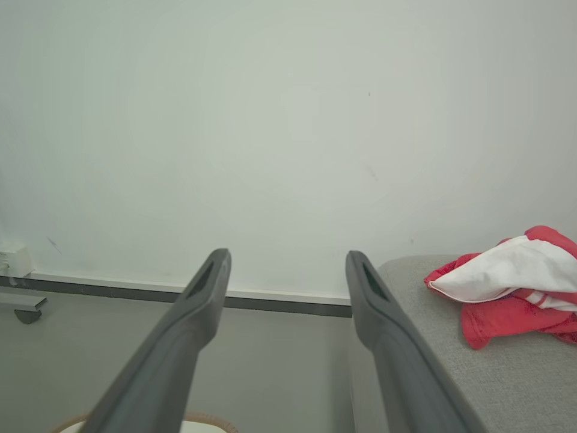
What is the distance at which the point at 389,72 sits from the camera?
2.040ft

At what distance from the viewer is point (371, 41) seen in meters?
0.608

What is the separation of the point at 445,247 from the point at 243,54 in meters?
0.653

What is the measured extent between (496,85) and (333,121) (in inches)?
13.30

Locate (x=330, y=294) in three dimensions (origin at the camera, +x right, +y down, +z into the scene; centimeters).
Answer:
(11.9, 22.0, 82.2)

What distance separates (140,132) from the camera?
2.375 feet

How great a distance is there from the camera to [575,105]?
594 mm

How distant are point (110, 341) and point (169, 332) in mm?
847

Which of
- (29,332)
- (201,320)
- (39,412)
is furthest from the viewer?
(29,332)

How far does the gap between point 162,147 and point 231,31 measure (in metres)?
0.302

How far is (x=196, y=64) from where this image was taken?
2.167ft

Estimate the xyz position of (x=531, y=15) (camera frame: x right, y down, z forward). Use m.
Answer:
(0.465, -0.386, 0.556)

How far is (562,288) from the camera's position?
25.7 centimetres

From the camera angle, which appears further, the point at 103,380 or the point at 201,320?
the point at 103,380

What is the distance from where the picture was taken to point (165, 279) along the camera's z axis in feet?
2.841

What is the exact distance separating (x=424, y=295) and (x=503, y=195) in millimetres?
454

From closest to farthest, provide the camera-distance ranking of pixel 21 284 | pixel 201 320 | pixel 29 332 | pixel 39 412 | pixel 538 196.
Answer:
pixel 201 320, pixel 39 412, pixel 538 196, pixel 29 332, pixel 21 284

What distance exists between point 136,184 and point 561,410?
869 millimetres

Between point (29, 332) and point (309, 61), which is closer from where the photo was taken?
point (309, 61)

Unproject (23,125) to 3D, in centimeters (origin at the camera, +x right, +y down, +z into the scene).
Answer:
(-67.7, -23.4, 75.0)

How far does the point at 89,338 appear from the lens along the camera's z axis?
748 millimetres

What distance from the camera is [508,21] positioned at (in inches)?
22.24
